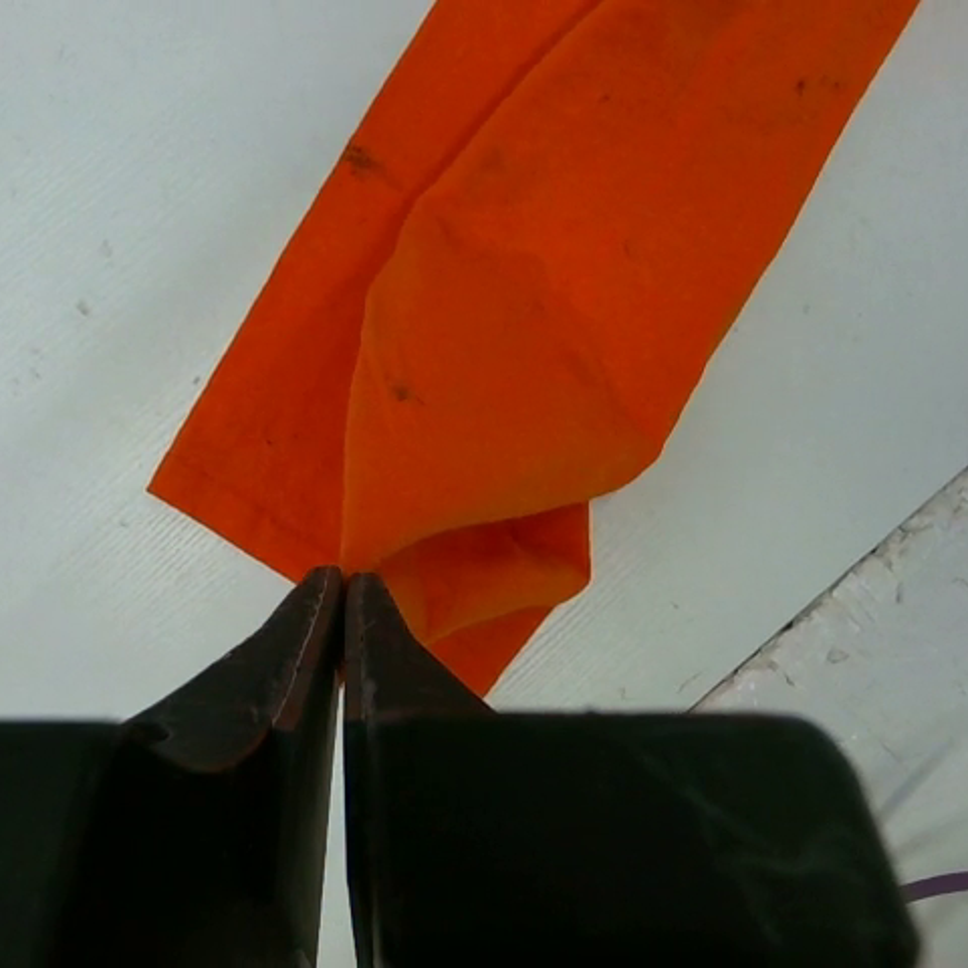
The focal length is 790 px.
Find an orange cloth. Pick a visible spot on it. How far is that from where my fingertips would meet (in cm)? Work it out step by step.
Where the fingertips would meet: at (345, 586), depth: about 14.9 cm
Orange cloth: at (489, 321), depth: about 36.4 cm
Forward = object depth - fingertip depth = 36.4 - 14.9 = 21.5 cm
Right of the fingertips: about 5.8 cm
Down from the fingertips: about -9.8 cm
Distance = sqrt(forward^2 + right^2 + down^2) = sqrt(21.5^2 + 5.8^2 + (-9.8)^2) = 24.3 cm
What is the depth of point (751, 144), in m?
0.356
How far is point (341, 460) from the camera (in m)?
0.360
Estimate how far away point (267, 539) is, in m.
0.364
